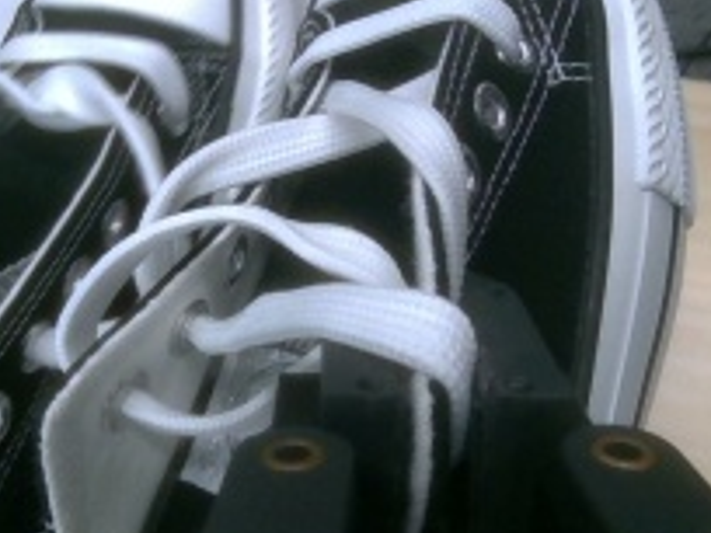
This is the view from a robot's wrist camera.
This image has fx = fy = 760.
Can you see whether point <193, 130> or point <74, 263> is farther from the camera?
Point <193, 130> is farther.
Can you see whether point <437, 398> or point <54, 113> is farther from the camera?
Point <54, 113> is farther.
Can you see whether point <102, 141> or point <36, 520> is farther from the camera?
Point <102, 141> is farther.
